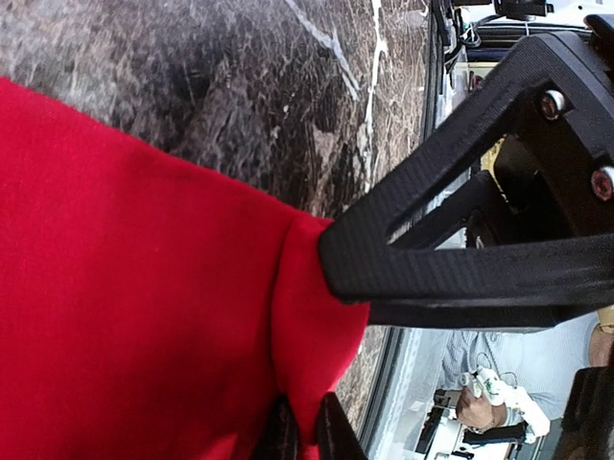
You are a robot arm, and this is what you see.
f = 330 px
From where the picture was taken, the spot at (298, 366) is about 78 mm away.
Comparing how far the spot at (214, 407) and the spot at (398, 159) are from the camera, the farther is the spot at (398, 159).
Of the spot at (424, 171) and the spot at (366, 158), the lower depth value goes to the spot at (424, 171).
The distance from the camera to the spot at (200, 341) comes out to 63 mm.
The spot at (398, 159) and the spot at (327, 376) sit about 143 mm from each other.
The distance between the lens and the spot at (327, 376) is 81 mm.
